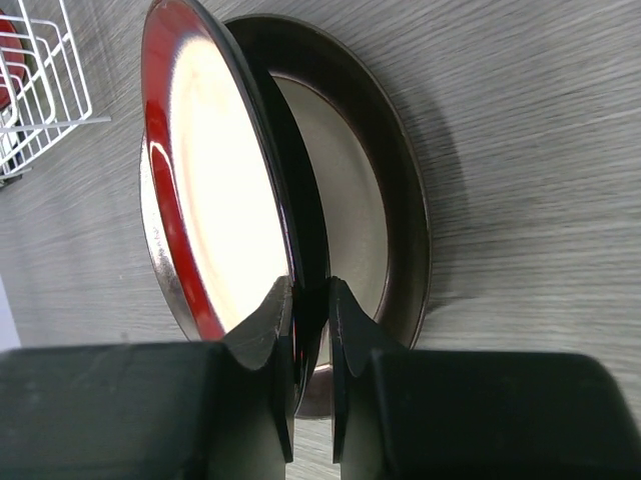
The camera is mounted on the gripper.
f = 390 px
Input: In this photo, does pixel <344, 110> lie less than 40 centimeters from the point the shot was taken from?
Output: yes
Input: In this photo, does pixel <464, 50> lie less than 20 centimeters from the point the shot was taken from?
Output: yes
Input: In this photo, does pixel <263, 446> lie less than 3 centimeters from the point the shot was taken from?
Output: no
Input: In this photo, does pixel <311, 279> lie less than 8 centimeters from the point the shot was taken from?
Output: no
